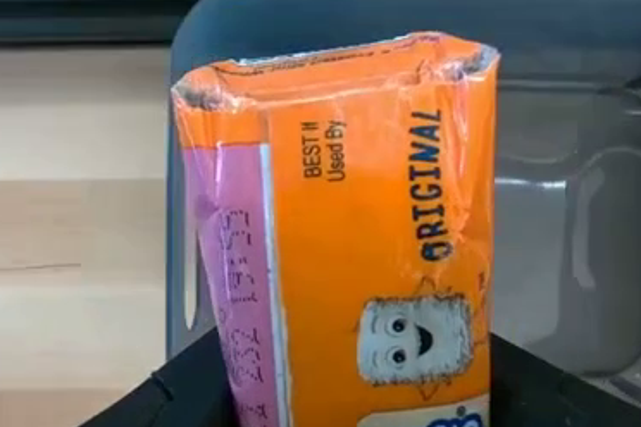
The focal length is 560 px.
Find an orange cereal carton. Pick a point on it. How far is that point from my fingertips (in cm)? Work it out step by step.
Where the fingertips would meet: pixel (354, 334), depth: about 10.9 cm
Orange cereal carton: pixel (338, 138), depth: about 6.4 cm
Forward = object depth - fingertip depth = 6.4 - 10.9 = -4.5 cm
Right of the fingertips: about -0.6 cm
Down from the fingertips: about -3.0 cm
Straight-line distance = sqrt(forward^2 + right^2 + down^2) = sqrt((-4.5)^2 + (-0.6)^2 + (-3.0)^2) = 5.4 cm
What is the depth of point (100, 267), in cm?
23.6
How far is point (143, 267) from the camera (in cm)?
23.6
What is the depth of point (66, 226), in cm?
23.4
